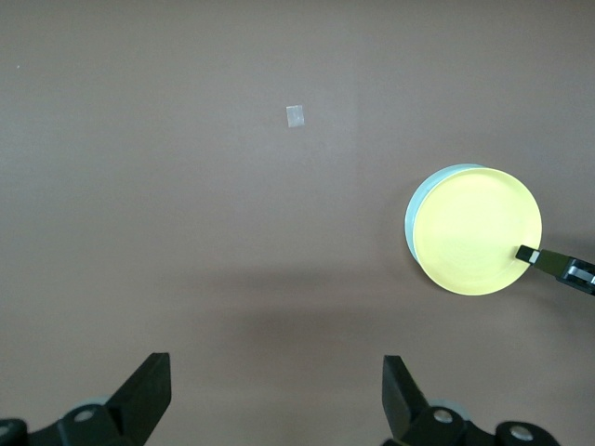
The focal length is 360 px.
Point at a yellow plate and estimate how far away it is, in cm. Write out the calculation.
Position in the image: (474, 220)
Opposite edges: (447, 289), (505, 174)
Apparent span = sqrt((505 - 447)^2 + (289 - 174)^2) = 129 px
Physical span ≈ 18.2 cm
Depth = focal length * physical span / apparent span = 360 * 18.2 / 129 = 50.8 cm
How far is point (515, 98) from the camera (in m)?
0.519
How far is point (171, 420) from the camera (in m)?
0.589
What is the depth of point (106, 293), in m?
0.565
